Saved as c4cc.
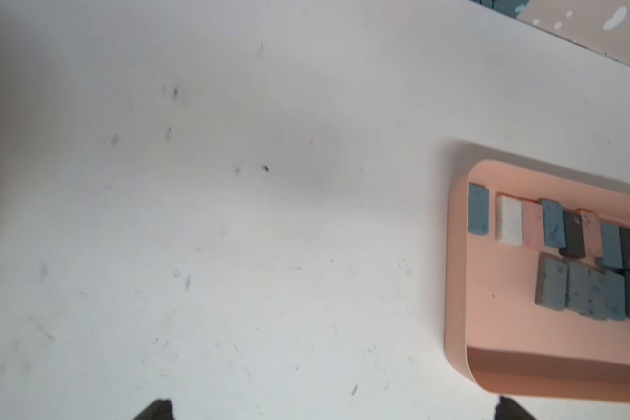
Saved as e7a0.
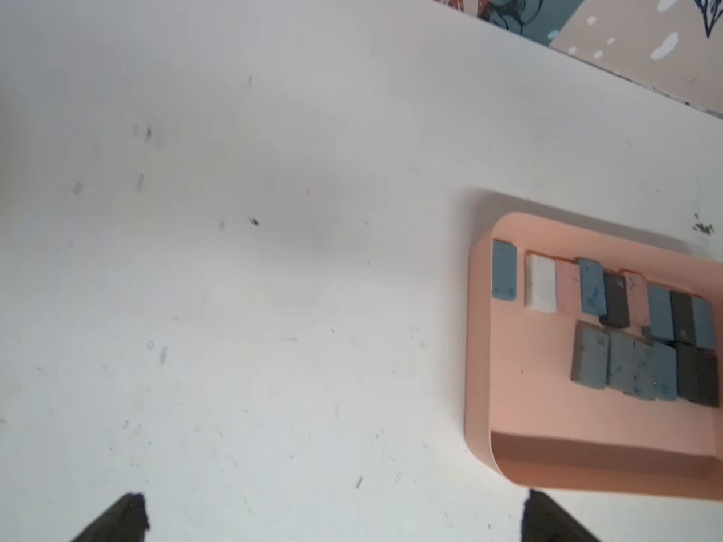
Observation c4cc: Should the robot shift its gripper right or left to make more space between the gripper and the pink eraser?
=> Left
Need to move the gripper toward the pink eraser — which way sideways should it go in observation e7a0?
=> Right
